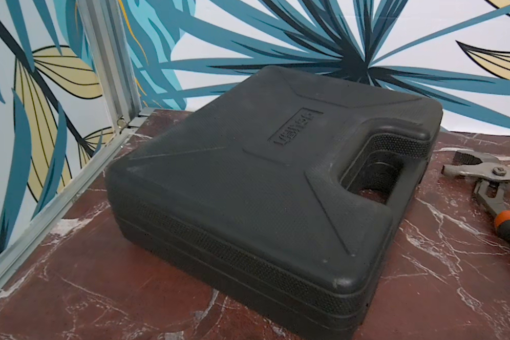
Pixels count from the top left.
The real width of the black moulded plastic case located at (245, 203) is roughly 7 in.
